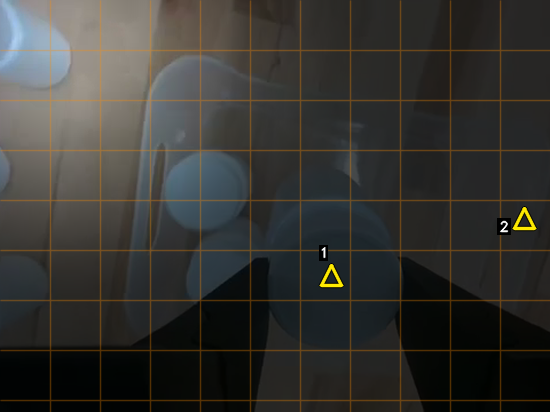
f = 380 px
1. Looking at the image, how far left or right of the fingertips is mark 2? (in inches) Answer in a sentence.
To line the gripper up with mark 2, it needs to move 6.2 inches right.
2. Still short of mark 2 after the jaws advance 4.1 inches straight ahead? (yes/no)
Yes
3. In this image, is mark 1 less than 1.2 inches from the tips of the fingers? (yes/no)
Yes
